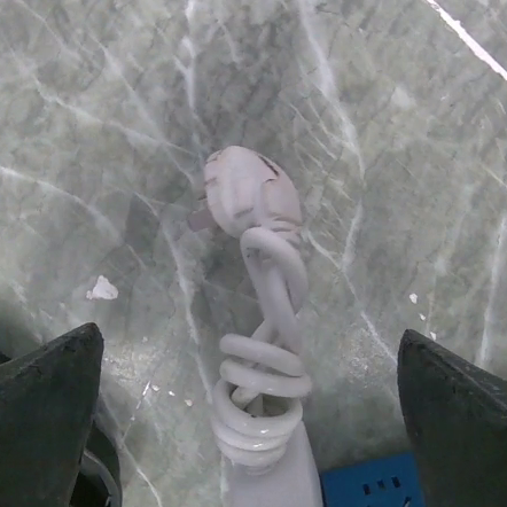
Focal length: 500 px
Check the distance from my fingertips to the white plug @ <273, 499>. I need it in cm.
6 cm.
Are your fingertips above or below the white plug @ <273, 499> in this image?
Above.
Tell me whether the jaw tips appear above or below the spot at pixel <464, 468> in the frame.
Above.
